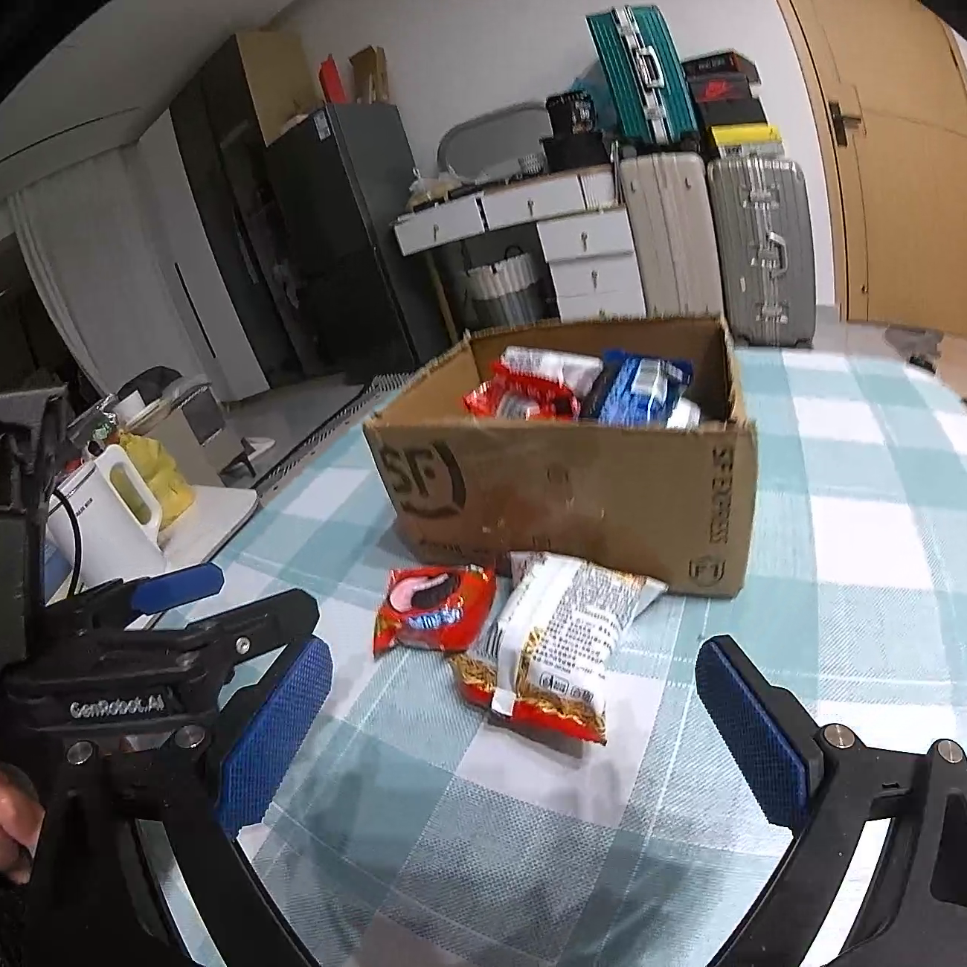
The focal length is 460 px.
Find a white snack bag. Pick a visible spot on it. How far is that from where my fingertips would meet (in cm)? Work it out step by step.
Where the fingertips would meet: pixel (516, 640), depth ≈ 12.9 cm
White snack bag: pixel (539, 663), depth ≈ 17.3 cm
Ahead = object depth - fingertip depth = 17.3 - 12.9 = 4.4 cm
Right of the fingertips ≈ 0.9 cm
Down from the fingertips ≈ 2.2 cm
Straight-line distance = √(ahead² + right² + down²) = √(4.4² + 0.9² + 2.2²) = 5.0 cm
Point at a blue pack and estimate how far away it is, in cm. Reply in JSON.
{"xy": [643, 394], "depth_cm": 23.1}
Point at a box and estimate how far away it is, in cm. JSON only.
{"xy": [655, 501], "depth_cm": 19.0}
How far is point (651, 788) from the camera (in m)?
0.155
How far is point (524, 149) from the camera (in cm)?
154.7
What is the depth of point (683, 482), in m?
0.178
